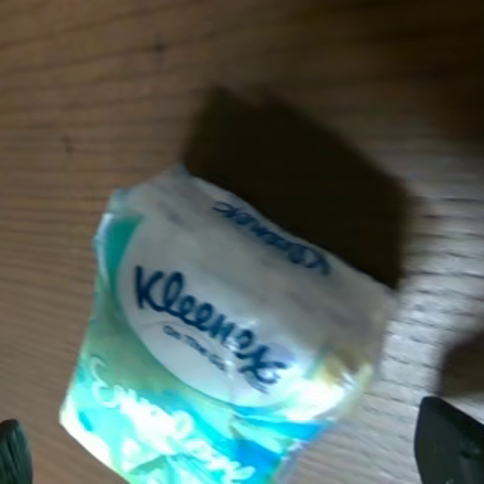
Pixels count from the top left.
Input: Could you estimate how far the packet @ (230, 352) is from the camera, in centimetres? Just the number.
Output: 8.3
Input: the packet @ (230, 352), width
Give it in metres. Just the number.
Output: 0.050
